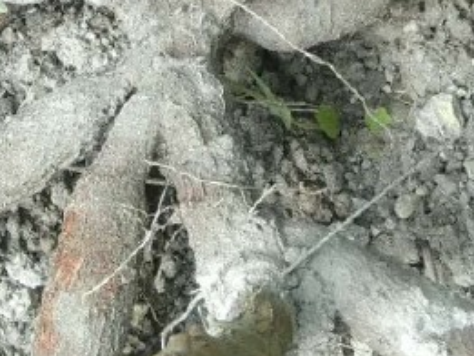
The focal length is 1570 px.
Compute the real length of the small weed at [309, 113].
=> ~8.5 centimetres
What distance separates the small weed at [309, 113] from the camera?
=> ~85.6 centimetres
